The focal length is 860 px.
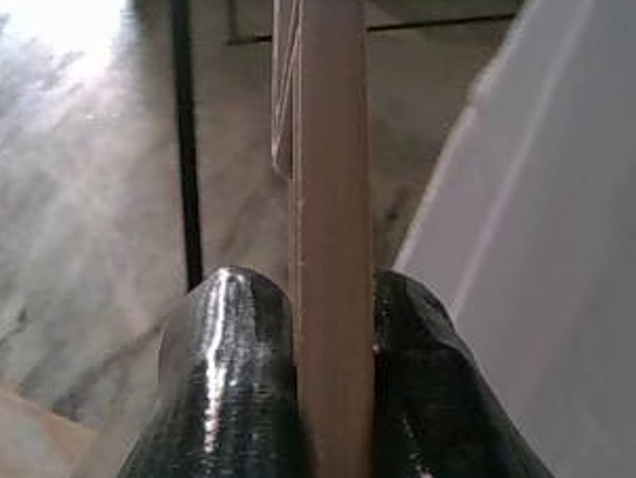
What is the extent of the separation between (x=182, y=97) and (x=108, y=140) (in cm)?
46.6

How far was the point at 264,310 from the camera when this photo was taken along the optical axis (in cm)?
7.5

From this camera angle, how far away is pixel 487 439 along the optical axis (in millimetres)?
63

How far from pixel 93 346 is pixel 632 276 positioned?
744 millimetres

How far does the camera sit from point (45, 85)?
3.872ft

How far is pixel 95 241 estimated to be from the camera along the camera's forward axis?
1.00 metres

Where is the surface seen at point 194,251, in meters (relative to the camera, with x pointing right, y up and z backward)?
(-0.109, -0.012, -0.746)

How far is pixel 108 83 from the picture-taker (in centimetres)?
118.7

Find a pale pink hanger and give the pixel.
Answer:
(327,76)

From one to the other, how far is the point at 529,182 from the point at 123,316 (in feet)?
2.42

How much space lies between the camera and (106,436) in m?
0.84

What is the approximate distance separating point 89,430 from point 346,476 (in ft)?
2.74

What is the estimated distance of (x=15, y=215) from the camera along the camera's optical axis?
102.2cm

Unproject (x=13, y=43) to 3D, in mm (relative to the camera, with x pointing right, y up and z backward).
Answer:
(-452, 291, -1241)

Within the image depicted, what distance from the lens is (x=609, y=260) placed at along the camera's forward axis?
25.2 centimetres
